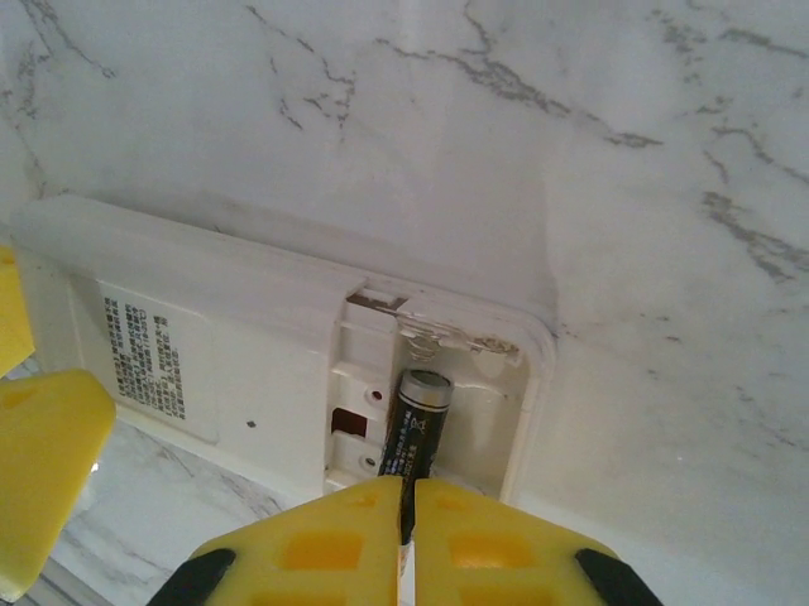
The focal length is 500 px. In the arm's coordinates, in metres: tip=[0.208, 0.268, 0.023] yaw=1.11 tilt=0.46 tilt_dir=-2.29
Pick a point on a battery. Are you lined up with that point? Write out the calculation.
Battery: pixel (425, 422)
Where the gripper would land: (438, 456)
Offset right in the image ~ 0.003 m
Offset up in the image ~ 0.017 m
Image right, in the arm's axes = (cos(yaw), sin(yaw)) = (cos(1.11), sin(1.11)) = (0.445, 0.896)
Image up, in the arm's axes = (-sin(yaw), cos(yaw)) = (-0.896, 0.445)
Move = offset right * image right + offset up * image up = 0.003 * (0.445, 0.896) + 0.017 * (-0.896, 0.445) = (-0.014, 0.010) m
Goal = tip + move = (0.208, 0.268) + (-0.014, 0.010) = (0.194, 0.278) m
Length of the move = sqrt((-0.014)**2 + 0.010**2) = 0.017 m
Lined up (within 0.02 m)? 0.017 < 0.02, so yes
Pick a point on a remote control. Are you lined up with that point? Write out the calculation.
Remote control: pixel (214, 330)
Where the gripper would land: (438, 456)
Offset right in the image ~ -0.039 m
Offset up in the image ~ 0.030 m
Image right, in the arm's axes = (cos(yaw), sin(yaw)) = (cos(1.11), sin(1.11)) = (0.445, 0.896)
Image up, in the arm's axes = (-sin(yaw), cos(yaw)) = (-0.896, 0.445)
Move = offset right * image right + offset up * image up = -0.039 * (0.445, 0.896) + 0.030 * (-0.896, 0.445) = (-0.044, -0.022) m
Goal = tip + move = (0.208, 0.268) + (-0.044, -0.022) = (0.164, 0.246) m
Length of the move = sqrt((-0.044)**2 + (-0.022)**2) = 0.049 m
Lined up (within 0.02 m)? 0.049 >= 0.02, so no
